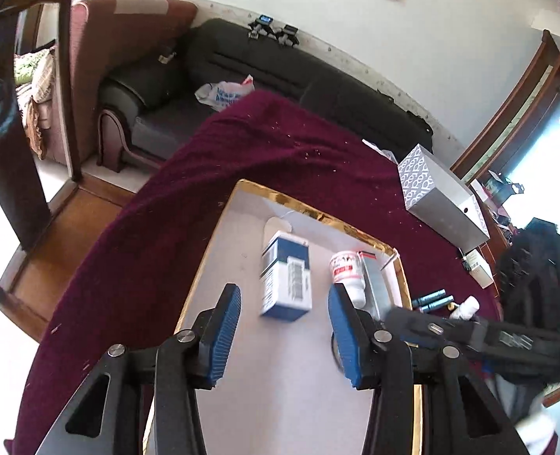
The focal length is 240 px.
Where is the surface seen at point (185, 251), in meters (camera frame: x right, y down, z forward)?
(-0.083, 0.021, 0.200)

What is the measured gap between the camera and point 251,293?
209mm

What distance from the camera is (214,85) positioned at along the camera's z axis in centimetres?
110.1

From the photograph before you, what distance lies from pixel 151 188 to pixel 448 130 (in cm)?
203.3

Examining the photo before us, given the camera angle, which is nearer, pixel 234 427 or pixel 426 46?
pixel 234 427

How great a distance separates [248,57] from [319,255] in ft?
4.348

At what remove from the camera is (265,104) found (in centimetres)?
50.8

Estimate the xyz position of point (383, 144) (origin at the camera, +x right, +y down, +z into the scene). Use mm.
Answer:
(667, -542, 1395)

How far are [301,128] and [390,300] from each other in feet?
1.320

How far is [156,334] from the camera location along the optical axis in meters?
0.148

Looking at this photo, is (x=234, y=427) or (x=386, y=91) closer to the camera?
(x=234, y=427)

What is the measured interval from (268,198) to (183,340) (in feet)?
0.665

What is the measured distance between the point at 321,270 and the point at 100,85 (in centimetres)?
123.2

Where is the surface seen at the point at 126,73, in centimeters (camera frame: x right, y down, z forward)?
(-72.6, -73.0, 78.6)

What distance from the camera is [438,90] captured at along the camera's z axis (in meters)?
1.246

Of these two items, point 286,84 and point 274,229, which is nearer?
point 274,229

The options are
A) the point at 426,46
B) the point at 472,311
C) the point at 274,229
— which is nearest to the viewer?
the point at 274,229

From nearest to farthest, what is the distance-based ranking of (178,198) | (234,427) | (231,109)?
(234,427)
(178,198)
(231,109)

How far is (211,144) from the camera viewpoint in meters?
0.315

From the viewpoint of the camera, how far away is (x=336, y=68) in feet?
4.132

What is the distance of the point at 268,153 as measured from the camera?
0.356m

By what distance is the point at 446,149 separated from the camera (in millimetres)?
1561

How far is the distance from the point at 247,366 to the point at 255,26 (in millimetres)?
1586
